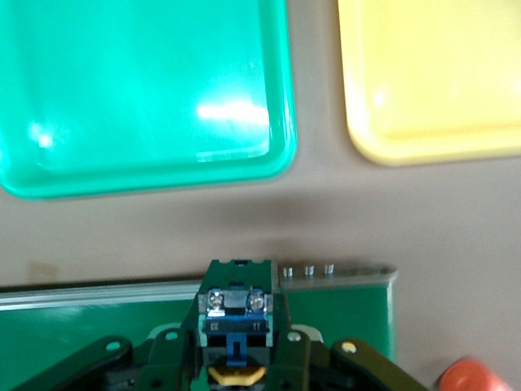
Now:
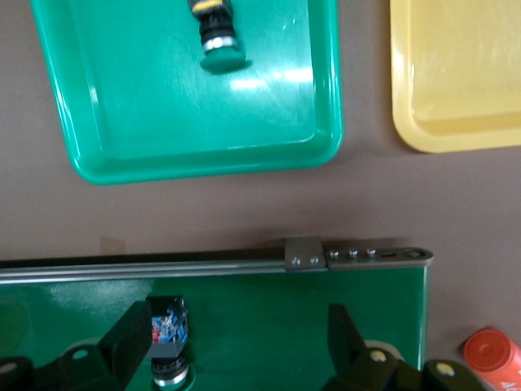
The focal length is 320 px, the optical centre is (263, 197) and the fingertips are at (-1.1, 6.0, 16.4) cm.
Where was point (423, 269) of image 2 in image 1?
[387, 288]
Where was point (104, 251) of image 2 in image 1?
[31, 278]
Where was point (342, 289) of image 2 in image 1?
[298, 311]
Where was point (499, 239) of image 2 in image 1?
[468, 257]
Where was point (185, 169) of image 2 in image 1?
[125, 180]
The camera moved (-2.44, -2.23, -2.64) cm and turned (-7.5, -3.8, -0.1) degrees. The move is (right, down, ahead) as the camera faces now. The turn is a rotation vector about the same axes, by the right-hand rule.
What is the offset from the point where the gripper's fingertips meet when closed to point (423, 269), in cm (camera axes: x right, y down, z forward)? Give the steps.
In image 1: (387, 288)
Lens distortion: small
Without the rotation = (387, 288) rotated by (7.5, 3.8, 0.1) degrees = (408, 246)
Shift in y = 246 − 269 = -23 px
Pixels from centre = 246 − 197 = 49 px
Depth = (focal length × move down − pixels from centre × move ahead) / shift = (320 × (-2.23) − 49 × (-2.64)) / (-23) = (-713.6 − (-129.36)) / (-23) = -584.24 / (-23) = 25.4 cm
Right of the camera = (x − centre x) × depth / focal length = (423 − 263) × 25.4 / 320 = 12.7 cm
Down from the camera = (y − centre y) × depth / focal length = (269 − 197) × 25.4 / 320 = 5.7 cm
From the fingertips = (right, down, depth) − fingertips = (12.7, 5.7, 25.4) − (-1.1, 6.0, 16.4) = (13.8, -0.3, 9.0) cm
Between the fingers? no
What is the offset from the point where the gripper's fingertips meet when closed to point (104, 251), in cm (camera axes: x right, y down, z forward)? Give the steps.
In image 1: (31, 278)
Lens distortion: small
Without the rotation = (31, 278) rotated by (7.5, 3.8, 0.1) degrees = (67, 232)
Shift in x = 67 − 104 = -37 px
Pixels from centre = 67 − 263 = -196 px
Depth = (focal length × move right − pixels from centre × move ahead) / shift = (320 × (-2.44) − (-196) × (-2.64)) / (-37) = (-780.8 − 517.44) / (-37) = -1298.24 / (-37) = 35.1 cm
Right of the camera ≈ -17.7 cm
Down from the camera ≈ 6.0 cm
From the fingertips = (right, down, depth) − fingertips = (-17.7, 6.0, 35.1) − (-1.1, 6.0, 16.4) = (-16.6, 0.0, 18.7) cm
Between the fingers? no
